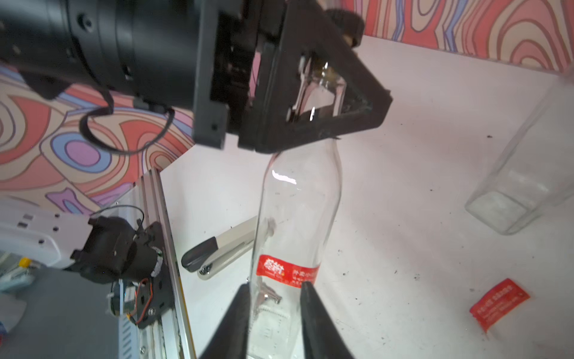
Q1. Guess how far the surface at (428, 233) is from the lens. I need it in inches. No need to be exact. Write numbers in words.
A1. Eleven inches.

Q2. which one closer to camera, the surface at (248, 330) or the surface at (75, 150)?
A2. The surface at (248, 330).

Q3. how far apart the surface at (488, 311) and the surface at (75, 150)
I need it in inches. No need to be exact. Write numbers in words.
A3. Thirty-three inches.

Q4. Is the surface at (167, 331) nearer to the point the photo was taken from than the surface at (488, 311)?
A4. No.

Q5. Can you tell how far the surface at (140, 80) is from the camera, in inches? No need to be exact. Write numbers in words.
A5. Four inches.

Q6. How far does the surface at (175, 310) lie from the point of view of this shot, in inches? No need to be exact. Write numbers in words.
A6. Fourteen inches.

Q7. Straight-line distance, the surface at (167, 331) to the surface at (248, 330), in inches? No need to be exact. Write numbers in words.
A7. Fourteen inches.

